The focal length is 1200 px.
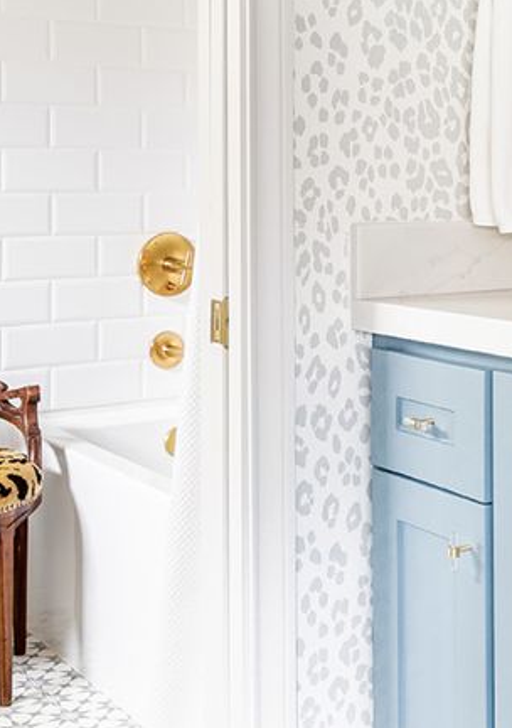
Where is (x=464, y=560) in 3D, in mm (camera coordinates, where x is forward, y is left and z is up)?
(1611, -274, -254)

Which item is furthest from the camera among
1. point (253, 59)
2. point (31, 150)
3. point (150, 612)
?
point (31, 150)

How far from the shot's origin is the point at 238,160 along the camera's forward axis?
1630 millimetres

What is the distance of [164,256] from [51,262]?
46 centimetres

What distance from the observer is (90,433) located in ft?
10.9

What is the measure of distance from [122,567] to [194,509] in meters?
0.90

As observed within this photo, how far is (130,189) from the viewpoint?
3.41 metres

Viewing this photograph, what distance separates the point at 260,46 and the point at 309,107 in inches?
4.7

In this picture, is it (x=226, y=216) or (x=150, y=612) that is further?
(x=150, y=612)

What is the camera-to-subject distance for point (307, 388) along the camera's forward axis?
1727 mm

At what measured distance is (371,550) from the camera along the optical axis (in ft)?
5.95

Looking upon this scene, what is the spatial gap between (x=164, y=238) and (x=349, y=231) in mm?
1264

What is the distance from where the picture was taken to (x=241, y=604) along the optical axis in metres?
1.71

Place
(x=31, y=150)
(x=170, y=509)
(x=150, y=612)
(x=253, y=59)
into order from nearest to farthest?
(x=253, y=59) → (x=170, y=509) → (x=150, y=612) → (x=31, y=150)

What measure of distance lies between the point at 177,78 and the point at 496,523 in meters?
2.21

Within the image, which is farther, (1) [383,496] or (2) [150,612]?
(2) [150,612]

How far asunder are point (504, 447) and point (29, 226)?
80.2 inches

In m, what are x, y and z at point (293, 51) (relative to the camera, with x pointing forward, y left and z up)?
(1.64, -0.05, 0.44)

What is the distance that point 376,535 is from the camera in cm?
180

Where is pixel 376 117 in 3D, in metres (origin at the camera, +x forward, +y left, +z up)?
(1.74, -0.18, 0.36)

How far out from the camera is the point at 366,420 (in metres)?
1.79

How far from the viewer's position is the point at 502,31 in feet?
5.81

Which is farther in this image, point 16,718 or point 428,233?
point 16,718
